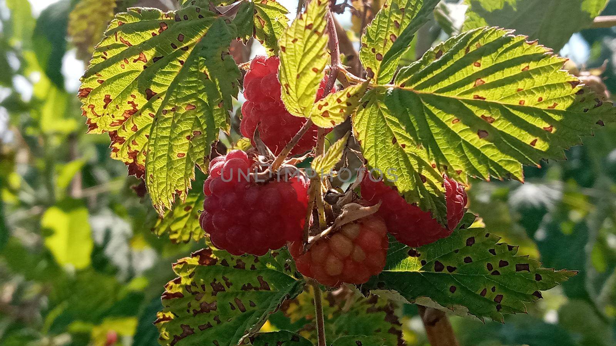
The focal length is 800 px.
What's the range from the camera to the yellow-green leaf located at column 68, row 233? -> It's about 427 millimeters away.
Give me the direct distance from the green leaf located at column 467, row 274 to the thin twig located at column 291, row 145. -> Around 48 millimeters.
